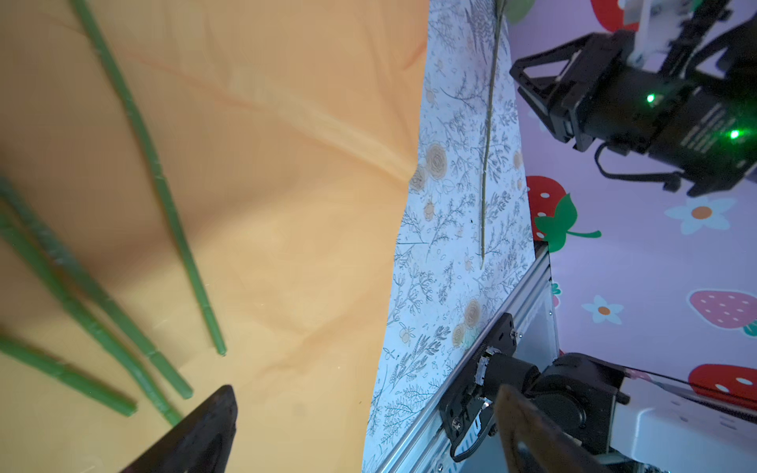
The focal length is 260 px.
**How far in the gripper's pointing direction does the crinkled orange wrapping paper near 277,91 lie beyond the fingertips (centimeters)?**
~15.2 cm

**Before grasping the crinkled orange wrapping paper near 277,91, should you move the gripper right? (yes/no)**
no

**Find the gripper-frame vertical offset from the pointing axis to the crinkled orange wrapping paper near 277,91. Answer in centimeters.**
9.7 cm up

